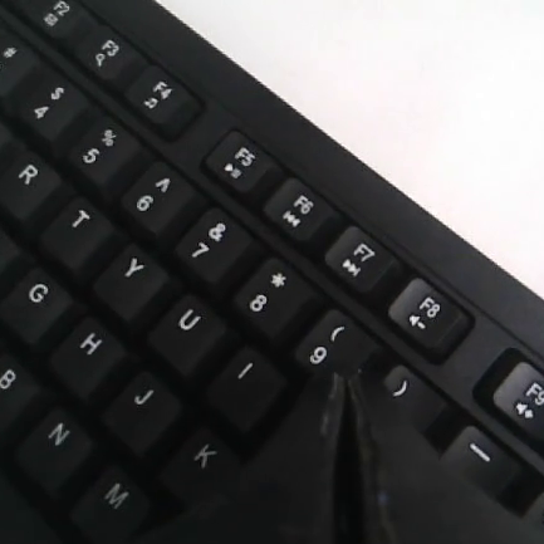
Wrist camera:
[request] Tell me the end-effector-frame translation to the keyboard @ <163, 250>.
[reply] left 1.7 in; up 1.1 in; forward 1.6 in
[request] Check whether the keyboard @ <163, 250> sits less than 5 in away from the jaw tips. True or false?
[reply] true
